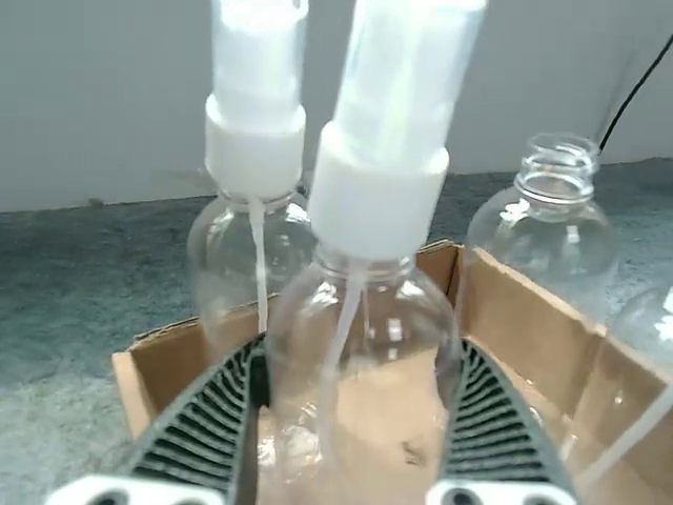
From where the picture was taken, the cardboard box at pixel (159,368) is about 16.3 cm away.
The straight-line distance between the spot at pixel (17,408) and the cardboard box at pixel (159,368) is 6.8 cm.
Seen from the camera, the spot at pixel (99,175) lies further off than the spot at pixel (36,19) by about 5.7 cm.
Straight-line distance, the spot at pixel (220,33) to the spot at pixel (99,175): 28.1 cm.
